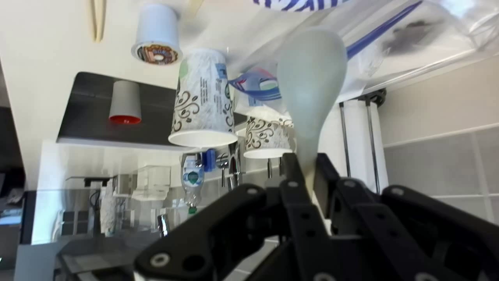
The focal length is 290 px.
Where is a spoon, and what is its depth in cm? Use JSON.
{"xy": [311, 74], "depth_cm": 14.8}
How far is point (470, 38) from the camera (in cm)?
22.0
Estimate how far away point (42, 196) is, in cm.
216.8
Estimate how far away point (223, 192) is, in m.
0.99
